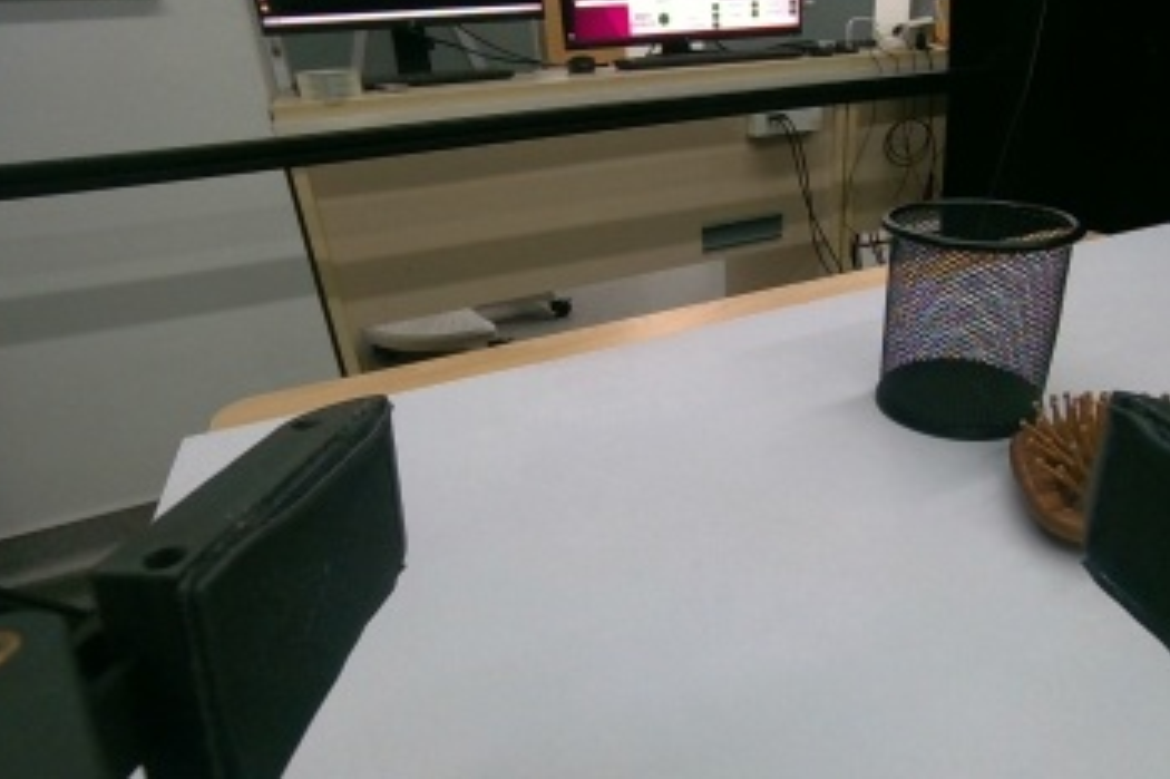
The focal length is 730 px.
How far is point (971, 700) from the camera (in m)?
0.217
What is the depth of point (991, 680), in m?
0.224
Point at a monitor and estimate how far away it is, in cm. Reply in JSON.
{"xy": [623, 11], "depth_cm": 170.4}
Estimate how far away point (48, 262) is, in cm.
116.1
